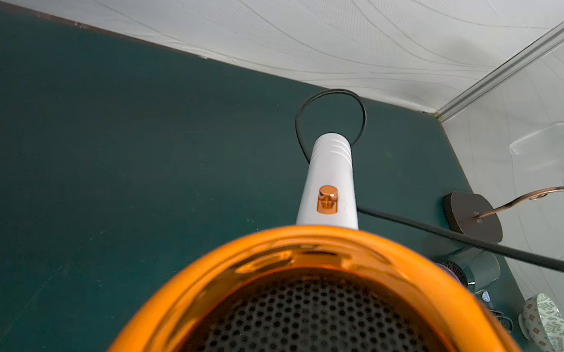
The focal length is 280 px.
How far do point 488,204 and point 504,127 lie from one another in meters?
0.202

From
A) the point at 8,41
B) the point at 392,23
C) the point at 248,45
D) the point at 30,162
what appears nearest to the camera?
the point at 30,162

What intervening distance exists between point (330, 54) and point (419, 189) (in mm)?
322

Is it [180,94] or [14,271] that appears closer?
[14,271]

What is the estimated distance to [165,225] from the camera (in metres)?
0.308

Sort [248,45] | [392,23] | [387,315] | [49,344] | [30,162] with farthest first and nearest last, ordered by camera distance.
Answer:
[392,23]
[248,45]
[30,162]
[49,344]
[387,315]

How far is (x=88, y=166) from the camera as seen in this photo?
0.982 ft

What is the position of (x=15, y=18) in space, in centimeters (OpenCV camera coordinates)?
(-27.8, -15.6, 32.6)

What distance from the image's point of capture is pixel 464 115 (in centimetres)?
76.2

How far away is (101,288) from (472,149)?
85.8 centimetres

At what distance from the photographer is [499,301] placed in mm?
550

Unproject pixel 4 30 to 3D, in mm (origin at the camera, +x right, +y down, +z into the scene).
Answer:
(-280, -139, 316)

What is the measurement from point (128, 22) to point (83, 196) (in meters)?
0.209

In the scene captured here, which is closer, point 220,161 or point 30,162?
point 30,162

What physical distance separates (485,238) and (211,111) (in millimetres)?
633

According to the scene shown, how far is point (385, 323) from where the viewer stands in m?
0.061

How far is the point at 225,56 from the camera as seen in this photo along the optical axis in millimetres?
442

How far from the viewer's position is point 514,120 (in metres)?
0.661

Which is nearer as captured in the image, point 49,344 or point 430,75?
point 49,344

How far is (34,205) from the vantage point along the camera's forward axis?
26.7cm

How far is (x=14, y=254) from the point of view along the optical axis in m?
0.248

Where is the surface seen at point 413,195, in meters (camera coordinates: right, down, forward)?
(0.276, 0.038, 0.554)

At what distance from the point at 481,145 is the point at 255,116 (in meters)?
0.666
